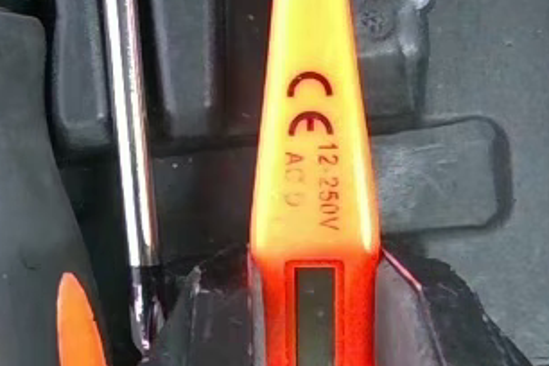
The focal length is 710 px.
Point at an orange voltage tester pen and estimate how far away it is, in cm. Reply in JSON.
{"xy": [302, 210], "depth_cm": 8.8}
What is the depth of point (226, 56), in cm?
10.5
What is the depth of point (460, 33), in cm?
11.4
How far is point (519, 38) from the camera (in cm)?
11.4
